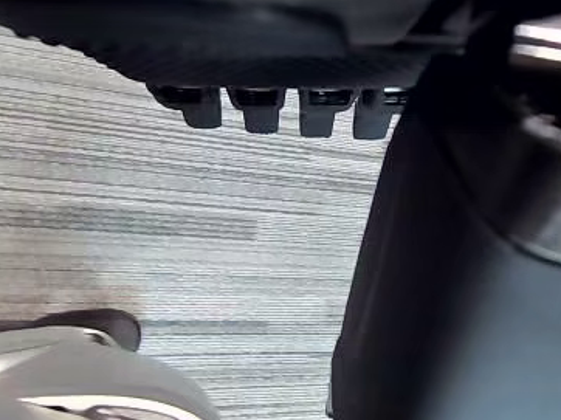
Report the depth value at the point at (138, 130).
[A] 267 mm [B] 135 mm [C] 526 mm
C
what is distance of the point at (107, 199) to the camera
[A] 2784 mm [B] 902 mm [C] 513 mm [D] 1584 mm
C
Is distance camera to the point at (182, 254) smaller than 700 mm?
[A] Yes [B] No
A
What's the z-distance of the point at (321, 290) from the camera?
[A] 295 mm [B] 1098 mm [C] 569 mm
C
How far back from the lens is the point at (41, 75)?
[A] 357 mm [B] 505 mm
B
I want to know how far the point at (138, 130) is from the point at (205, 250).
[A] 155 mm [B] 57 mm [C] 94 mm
A
